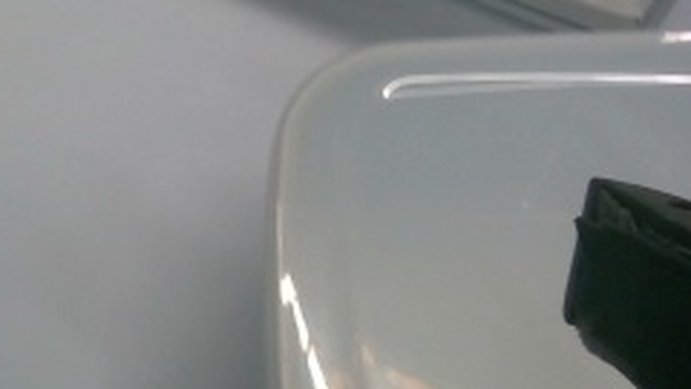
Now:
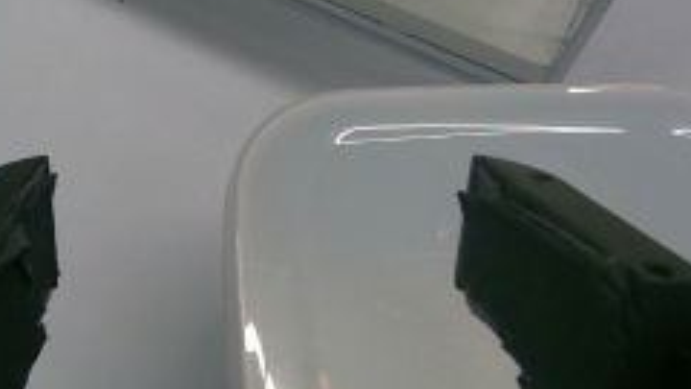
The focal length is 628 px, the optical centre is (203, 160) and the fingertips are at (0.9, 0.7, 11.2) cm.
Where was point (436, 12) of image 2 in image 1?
out of view
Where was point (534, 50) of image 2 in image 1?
[623, 2]
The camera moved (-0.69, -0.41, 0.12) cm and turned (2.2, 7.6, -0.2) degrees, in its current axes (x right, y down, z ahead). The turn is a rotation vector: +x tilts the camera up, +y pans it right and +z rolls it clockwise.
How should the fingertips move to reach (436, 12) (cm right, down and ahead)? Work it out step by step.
In image 1: out of view, so can't triangulate
Depth ≈ 23.0 cm
Right of the camera = (x - centre x) × depth / focal length = (436 - 203) × 23.0 / 628 = 8.5 cm
Down from the camera = (y - centre y) × depth / focal length = (12 - 160) × 23.0 / 628 = -5.4 cm
Offset = (right, down, depth) - fingertips = (8.5, -5.4, 23.0) - (0.9, 0.7, 11.2) = (7.6, -6.1, 11.8) cm
Between the fingers? no
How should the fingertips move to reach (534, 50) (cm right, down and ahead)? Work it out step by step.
In image 1: (623, 2)
Lens distortion: small, but there's too little parallax to triangulate reliably
Depth ≈ 21.9 cm
Right of the camera = (x - centre x) × depth / focal length = (534 - 203) × 21.9 / 628 = 11.5 cm
Down from the camera = (y - centre y) × depth / focal length = (50 - 160) × 21.9 / 628 = -3.8 cm
Offset = (right, down, depth) - fingertips = (11.5, -3.8, 21.9) - (0.9, 0.7, 11.2) = (10.6, -4.5, 10.7) cm
Between the fingers? no
